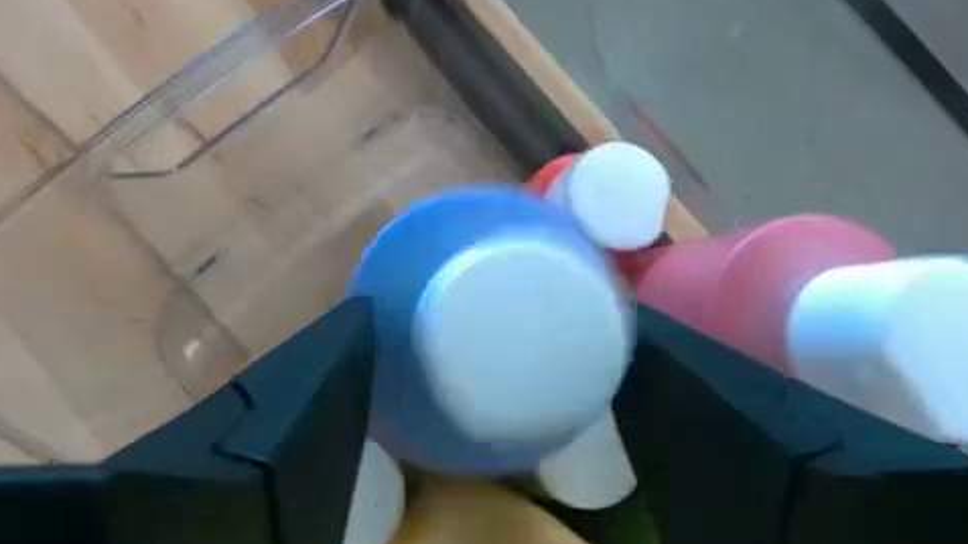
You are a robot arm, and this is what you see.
left or right the white cap located at (914, 342) - Right
